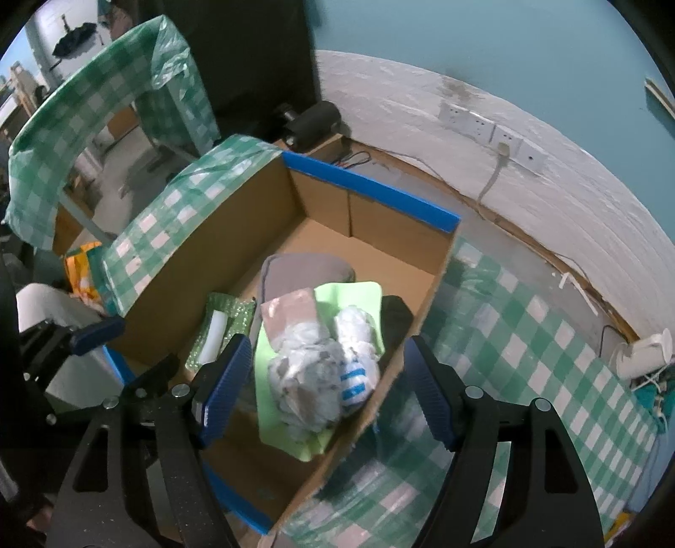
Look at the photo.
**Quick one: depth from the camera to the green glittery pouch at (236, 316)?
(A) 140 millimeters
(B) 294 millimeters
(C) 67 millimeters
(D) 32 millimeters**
B

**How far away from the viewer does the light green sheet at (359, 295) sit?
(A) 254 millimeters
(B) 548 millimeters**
A

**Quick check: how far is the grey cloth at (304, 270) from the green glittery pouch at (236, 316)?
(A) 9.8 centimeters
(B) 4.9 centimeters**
A

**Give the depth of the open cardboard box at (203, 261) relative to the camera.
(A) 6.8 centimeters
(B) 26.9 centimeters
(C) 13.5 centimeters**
B

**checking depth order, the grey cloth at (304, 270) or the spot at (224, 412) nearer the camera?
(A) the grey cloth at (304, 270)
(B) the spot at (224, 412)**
B

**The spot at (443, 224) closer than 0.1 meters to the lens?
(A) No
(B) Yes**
A

